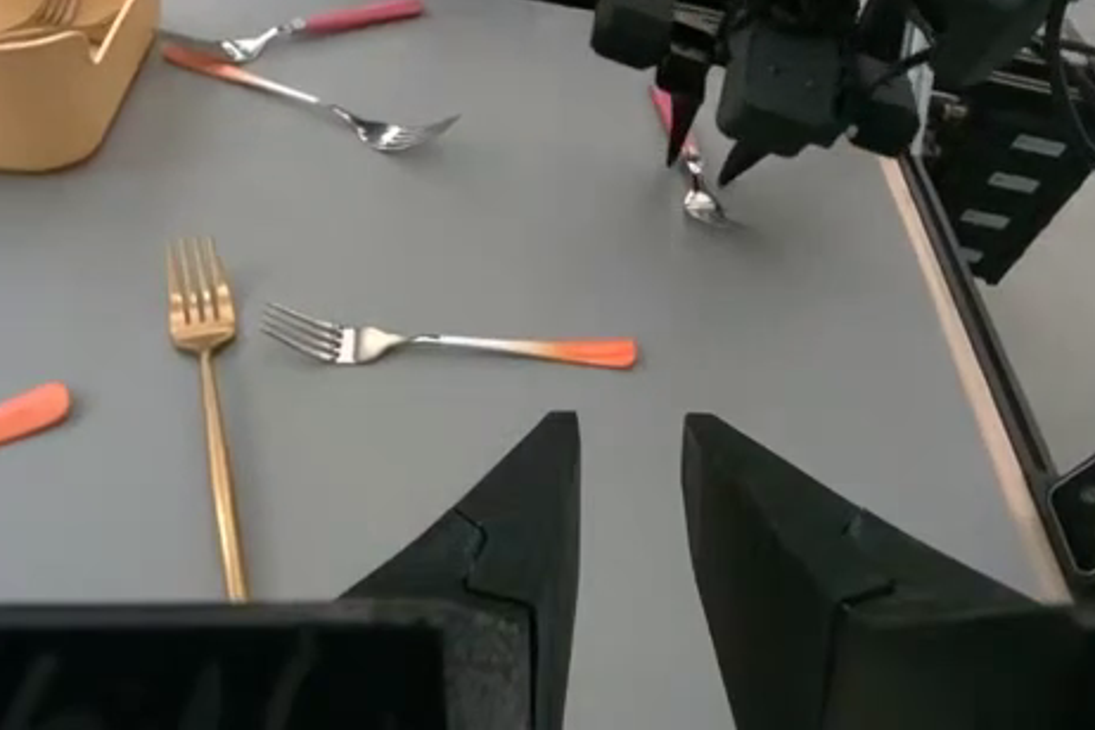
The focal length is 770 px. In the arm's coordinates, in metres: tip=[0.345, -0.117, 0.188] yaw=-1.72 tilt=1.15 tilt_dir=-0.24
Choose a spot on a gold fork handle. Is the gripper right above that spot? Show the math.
Gold fork handle: pixel (221, 489)
Where the gripper would land: below the image
Offset right in the image ≈ -0.104 m
Offset up in the image ≈ 0.094 m
Image right, in the arm's axes = (cos(yaw), sin(yaw)) = (cos(-1.72), sin(-1.72)) = (-0.149, -0.989)
Image up, in the arm's axes = (-sin(yaw), cos(yaw)) = (0.989, -0.149)
Move = offset right * image right + offset up * image up = -0.104 * (-0.149, -0.989) + 0.094 * (0.989, -0.149) = (0.108, 0.089) m
New position = tip + move = (0.345, -0.117) + (0.108, 0.089) = (0.453, -0.028) m
Distance to move = sqrt(0.108^2 + 0.089^2) = 0.140 m
Lined up (within 0.02 m)? 0.140 >= 0.02, so no
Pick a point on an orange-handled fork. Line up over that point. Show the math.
Orange-handled fork: pixel (31, 411)
Where the gripper would land: below the image
Offset right in the image ≈ -0.184 m
Offset up in the image ≈ 0.119 m
Image right, in the arm's axes = (cos(yaw), sin(yaw)) = (cos(-1.72), sin(-1.72)) = (-0.149, -0.989)
Image up, in the arm's axes = (-sin(yaw), cos(yaw)) = (0.989, -0.149)
Move = offset right * image right + offset up * image up = -0.184 * (-0.149, -0.989) + 0.119 * (0.989, -0.149) = (0.145, 0.164) m
New position = tip + move = (0.345, -0.117) + (0.145, 0.164) = (0.490, 0.047) m
Distance to move = sqrt(0.145^2 + 0.164^2) = 0.219 m
Lined up before the move (within 0.02 m)? 0.219 >= 0.02, so no
